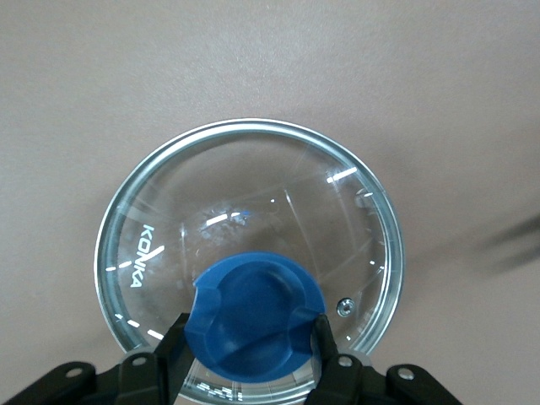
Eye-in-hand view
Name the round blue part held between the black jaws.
A lid knob

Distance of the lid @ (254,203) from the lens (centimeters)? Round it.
18 centimetres

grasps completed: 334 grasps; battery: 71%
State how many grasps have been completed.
334 grasps have been completed.

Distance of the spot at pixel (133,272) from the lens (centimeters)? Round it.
18 centimetres

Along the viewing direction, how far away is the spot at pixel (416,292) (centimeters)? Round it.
23 centimetres

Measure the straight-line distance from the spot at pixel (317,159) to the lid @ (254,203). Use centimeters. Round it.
4 centimetres

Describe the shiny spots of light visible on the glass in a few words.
Bright white reflections from overhead lights

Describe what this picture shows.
A black gripper holds the blue knob of a round, clear glass pot lid marked KONKA above a plain greyish-beige surface.

